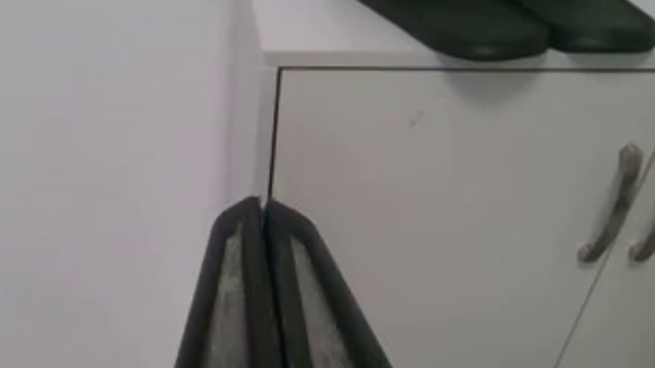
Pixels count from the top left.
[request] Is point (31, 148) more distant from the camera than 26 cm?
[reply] yes
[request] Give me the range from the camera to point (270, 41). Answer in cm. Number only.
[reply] 35.5
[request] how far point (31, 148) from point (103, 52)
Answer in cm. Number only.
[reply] 11.9
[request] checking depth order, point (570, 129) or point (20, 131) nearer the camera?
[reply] point (570, 129)
